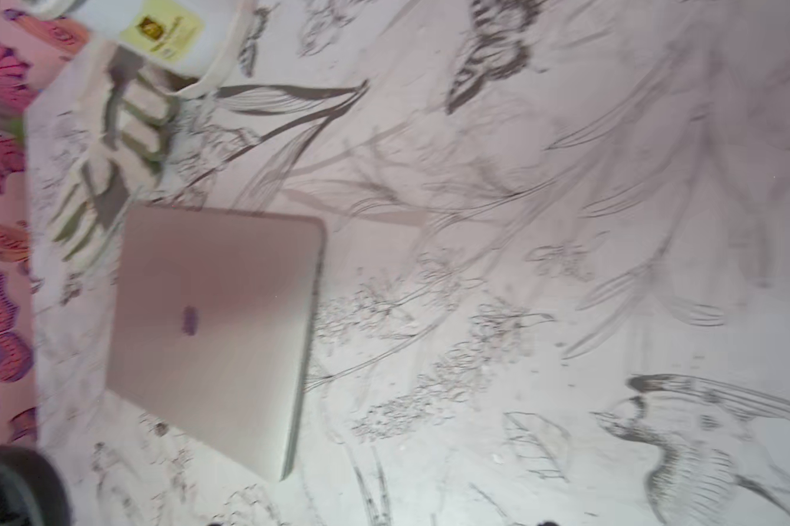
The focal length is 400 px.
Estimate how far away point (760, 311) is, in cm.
20.1
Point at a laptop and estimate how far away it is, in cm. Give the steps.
Location: (217, 275)
Endpoints: (194, 438), (227, 212)
Span in the image = √((227 - 194)² + (438 - 212)²) = 228 px
Real span ≈ 21.5 cm
Distance from the camera = focal length × real span / span in the image = 400 × 21.5 / 228 = 37.7 cm
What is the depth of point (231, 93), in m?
0.406
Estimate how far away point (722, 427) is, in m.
0.207
